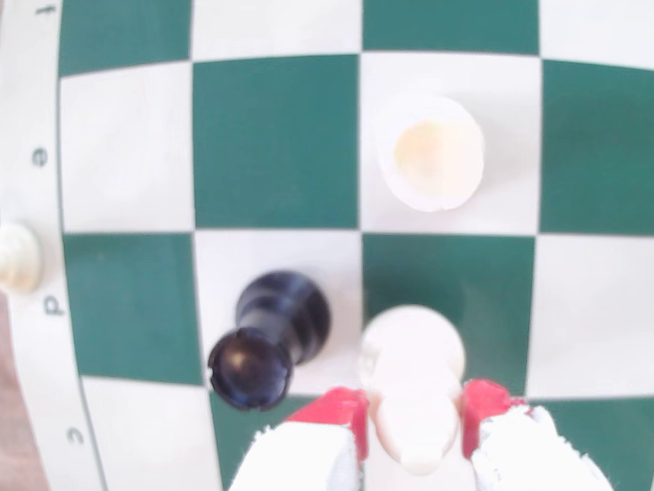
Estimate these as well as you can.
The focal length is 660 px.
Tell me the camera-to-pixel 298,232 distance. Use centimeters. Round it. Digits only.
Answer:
14
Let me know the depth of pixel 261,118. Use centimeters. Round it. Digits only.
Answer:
14
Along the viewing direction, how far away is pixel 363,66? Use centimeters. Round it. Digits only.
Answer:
13
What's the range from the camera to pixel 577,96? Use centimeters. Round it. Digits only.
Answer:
13
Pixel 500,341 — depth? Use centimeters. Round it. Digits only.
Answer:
14
